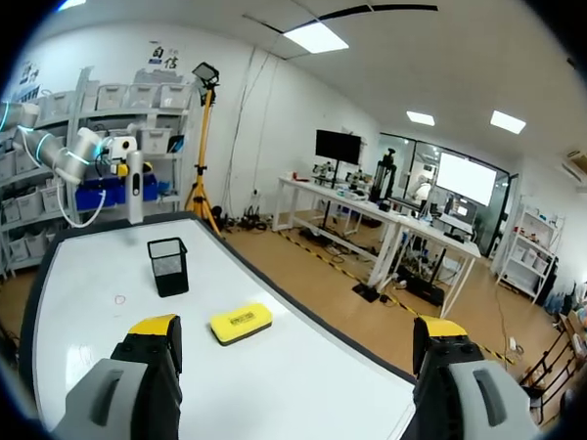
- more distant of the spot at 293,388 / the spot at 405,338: spot at 405,338
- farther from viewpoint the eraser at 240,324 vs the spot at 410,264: spot at 410,264
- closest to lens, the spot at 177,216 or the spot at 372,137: spot at 177,216
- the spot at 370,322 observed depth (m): 1.41
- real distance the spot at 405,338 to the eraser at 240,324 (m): 1.51
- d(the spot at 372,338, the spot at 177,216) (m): 1.44
